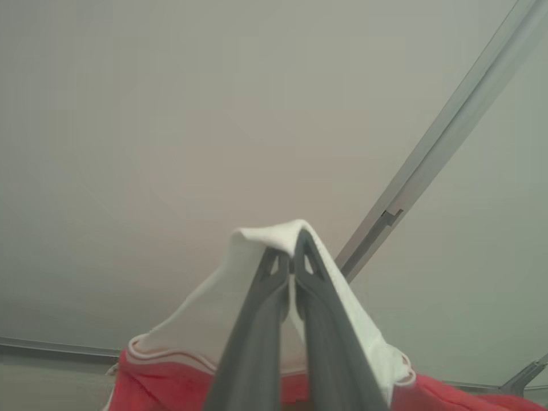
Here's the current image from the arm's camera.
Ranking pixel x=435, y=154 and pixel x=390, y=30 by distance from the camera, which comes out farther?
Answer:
pixel x=435, y=154
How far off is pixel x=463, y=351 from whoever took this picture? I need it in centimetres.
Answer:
73.6
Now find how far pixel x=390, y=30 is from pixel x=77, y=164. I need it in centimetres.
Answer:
36.2
